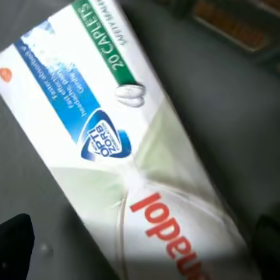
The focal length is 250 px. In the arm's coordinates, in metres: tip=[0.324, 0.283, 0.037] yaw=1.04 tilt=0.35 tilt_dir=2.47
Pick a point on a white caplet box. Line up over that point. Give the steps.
White caplet box: at (123, 148)
Spot straight below the gripper: (138, 229)
Offset right in the image ≈ -0.005 m
Offset up in the image ≈ 0.033 m
Image right, in the arm's axes = (cos(yaw), sin(yaw)) = (cos(1.04), sin(1.04)) = (0.506, 0.862)
Image up, in the arm's axes = (-sin(yaw), cos(yaw)) = (-0.862, 0.506)
Move = offset right · image right + offset up · image up = -0.005 · (0.506, 0.862) + 0.033 · (-0.862, 0.506) = (-0.031, 0.012) m
Target = tip + move = (0.324, 0.283) + (-0.031, 0.012) = (0.293, 0.295) m
Distance to move = √((-0.031)² + 0.012²) = 0.033 m
Lined up to begin with (within 0.02 m)? 0.033 ≥ 0.02, so no
